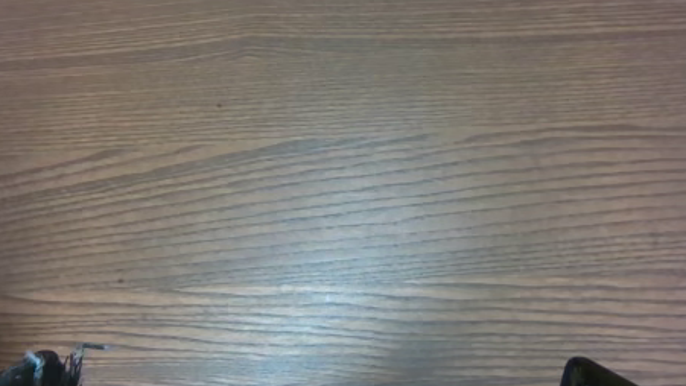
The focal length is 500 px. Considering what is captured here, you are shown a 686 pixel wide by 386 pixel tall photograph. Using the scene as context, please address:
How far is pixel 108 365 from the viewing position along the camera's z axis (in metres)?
0.366

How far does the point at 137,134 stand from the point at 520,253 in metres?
0.329

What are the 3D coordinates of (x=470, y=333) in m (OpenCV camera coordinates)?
(0.094, 0.104, 0.368)

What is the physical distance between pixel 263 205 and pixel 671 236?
31.5cm

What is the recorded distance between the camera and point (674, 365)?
0.359 m

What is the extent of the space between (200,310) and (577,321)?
283 mm

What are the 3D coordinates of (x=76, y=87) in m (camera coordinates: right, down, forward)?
(-0.238, -0.095, 0.430)

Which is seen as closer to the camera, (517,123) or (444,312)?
(444,312)

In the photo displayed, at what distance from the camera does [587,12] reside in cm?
43.8

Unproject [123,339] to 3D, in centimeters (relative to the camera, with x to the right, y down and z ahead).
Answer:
(-16.9, 11.3, 37.1)

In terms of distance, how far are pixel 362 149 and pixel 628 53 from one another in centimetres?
24.1

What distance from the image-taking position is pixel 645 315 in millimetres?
368

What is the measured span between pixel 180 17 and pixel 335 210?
232 millimetres

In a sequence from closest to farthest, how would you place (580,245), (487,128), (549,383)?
(549,383) < (580,245) < (487,128)

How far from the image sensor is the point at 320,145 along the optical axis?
410 millimetres

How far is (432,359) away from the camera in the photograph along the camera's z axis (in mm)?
363

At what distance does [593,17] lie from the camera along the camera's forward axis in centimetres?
43.6

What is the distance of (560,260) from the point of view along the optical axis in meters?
0.381

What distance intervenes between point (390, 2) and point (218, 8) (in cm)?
15.6

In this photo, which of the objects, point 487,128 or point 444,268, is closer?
point 444,268

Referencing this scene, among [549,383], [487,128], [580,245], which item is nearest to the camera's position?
[549,383]

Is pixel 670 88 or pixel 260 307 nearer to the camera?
pixel 260 307

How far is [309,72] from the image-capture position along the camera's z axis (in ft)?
1.406
